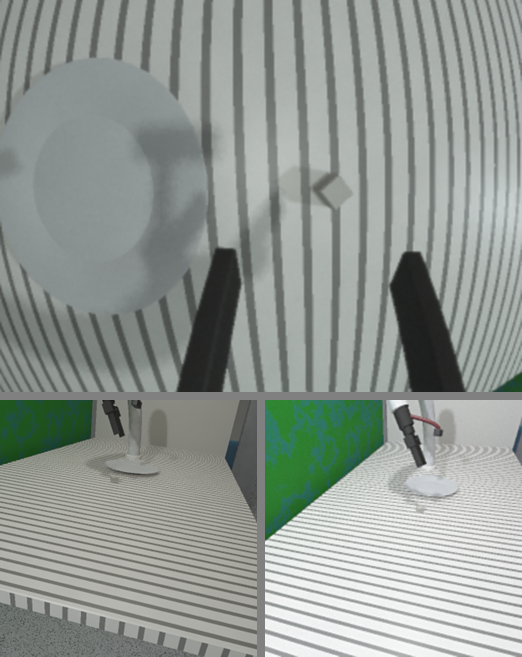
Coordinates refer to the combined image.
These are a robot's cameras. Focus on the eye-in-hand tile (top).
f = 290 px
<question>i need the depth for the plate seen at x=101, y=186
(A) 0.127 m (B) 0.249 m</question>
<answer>B</answer>
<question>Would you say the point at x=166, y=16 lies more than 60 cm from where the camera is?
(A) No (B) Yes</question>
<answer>A</answer>
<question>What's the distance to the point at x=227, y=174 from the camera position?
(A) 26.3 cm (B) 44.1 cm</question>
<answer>A</answer>
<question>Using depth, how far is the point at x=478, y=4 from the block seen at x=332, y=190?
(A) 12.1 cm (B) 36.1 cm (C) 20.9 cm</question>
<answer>B</answer>
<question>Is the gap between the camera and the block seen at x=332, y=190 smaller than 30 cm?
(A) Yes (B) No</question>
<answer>A</answer>
